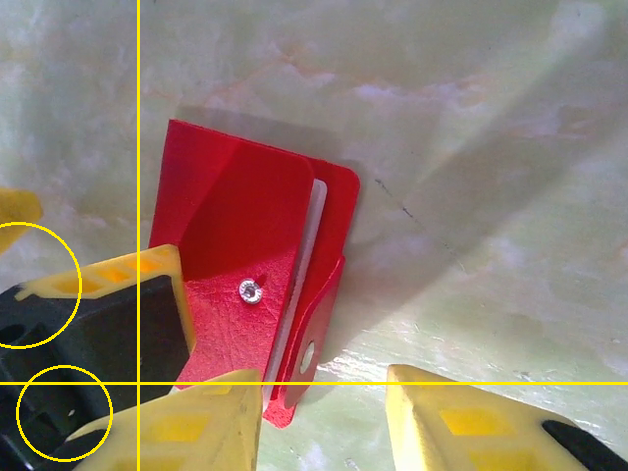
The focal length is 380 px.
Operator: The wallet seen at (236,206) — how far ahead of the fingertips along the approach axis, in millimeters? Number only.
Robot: 67
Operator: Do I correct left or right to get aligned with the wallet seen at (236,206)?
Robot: left
